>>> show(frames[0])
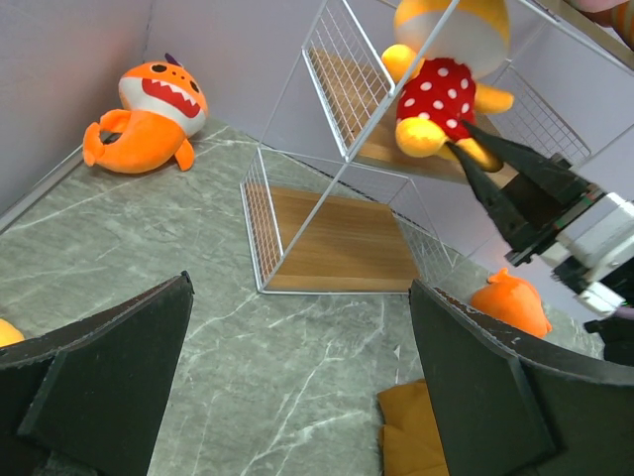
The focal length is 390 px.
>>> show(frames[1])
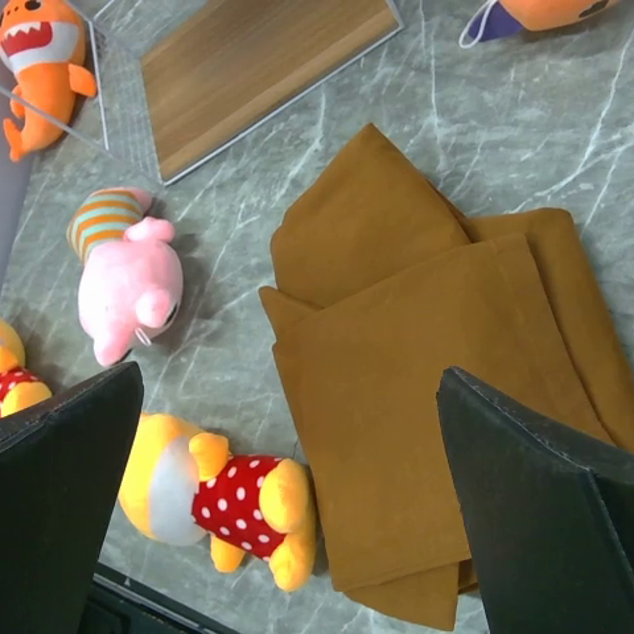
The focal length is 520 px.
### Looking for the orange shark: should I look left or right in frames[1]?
left

